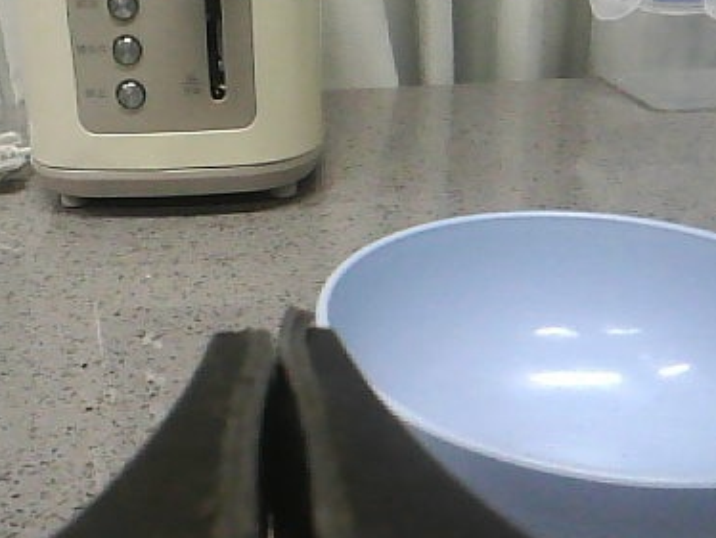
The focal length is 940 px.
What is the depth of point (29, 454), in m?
0.281
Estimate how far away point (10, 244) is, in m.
0.436
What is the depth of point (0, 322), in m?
0.362
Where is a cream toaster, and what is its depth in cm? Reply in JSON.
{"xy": [165, 6], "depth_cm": 42.1}
